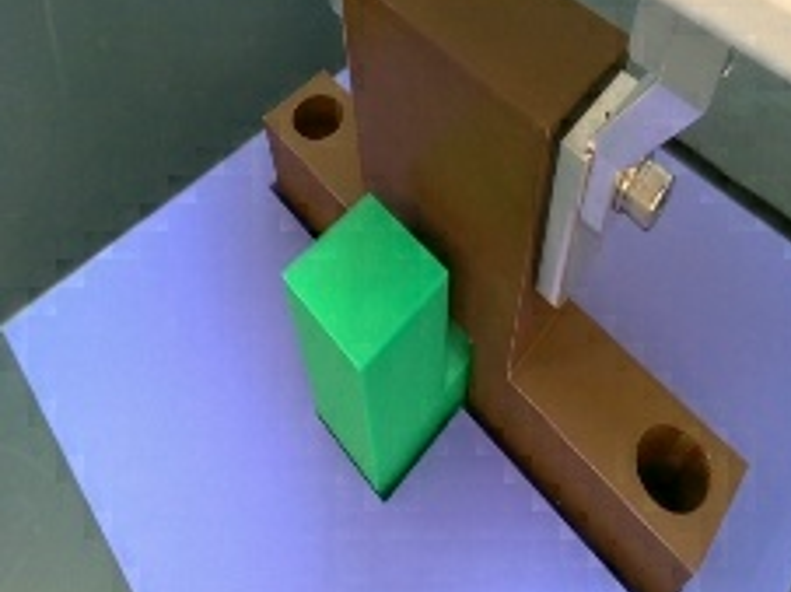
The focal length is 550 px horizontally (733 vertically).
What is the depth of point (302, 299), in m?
0.13
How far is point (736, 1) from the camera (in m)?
0.06
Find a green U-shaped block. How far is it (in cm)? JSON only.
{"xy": [386, 366], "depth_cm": 13.0}
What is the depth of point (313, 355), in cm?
14.5
